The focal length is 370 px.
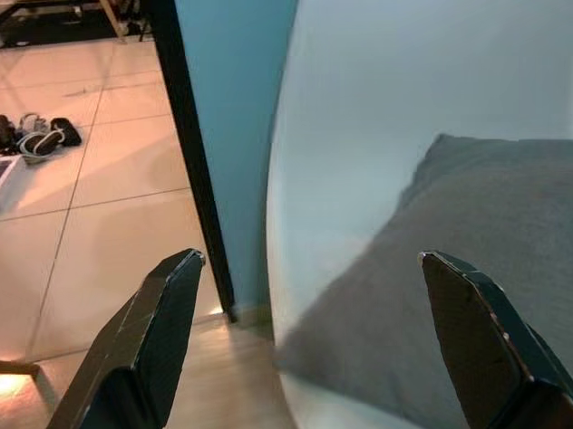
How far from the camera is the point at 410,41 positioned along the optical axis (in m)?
0.42

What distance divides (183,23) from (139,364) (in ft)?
1.46

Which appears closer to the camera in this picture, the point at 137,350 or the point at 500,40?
the point at 137,350

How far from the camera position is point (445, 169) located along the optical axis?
0.46 m

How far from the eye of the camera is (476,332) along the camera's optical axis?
0.266 feet

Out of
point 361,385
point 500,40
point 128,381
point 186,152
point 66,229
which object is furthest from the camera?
point 66,229

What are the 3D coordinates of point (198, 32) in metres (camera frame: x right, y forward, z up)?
(-0.104, 0.434, 0.214)

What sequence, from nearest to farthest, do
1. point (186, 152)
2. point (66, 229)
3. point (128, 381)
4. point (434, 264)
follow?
point (128, 381)
point (434, 264)
point (186, 152)
point (66, 229)

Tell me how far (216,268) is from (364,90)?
1.452 ft

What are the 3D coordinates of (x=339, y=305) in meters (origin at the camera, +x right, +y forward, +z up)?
(0.053, 0.372, -0.091)

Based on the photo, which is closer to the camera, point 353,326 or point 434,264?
point 434,264

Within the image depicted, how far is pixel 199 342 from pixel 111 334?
0.77m

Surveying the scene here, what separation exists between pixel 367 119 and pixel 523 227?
222 millimetres

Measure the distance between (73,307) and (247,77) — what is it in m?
0.69

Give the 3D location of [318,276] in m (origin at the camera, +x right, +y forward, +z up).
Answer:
(0.036, 0.417, -0.069)

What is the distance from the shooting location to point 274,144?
452mm

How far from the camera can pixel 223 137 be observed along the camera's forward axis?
530 millimetres

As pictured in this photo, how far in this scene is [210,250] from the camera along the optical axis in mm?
692

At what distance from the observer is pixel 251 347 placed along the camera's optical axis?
2.554ft

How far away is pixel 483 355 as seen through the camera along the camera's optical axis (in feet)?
0.26

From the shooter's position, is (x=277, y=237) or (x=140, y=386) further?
(x=277, y=237)

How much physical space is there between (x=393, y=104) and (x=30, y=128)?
133.1 cm

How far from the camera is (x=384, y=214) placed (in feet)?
1.58
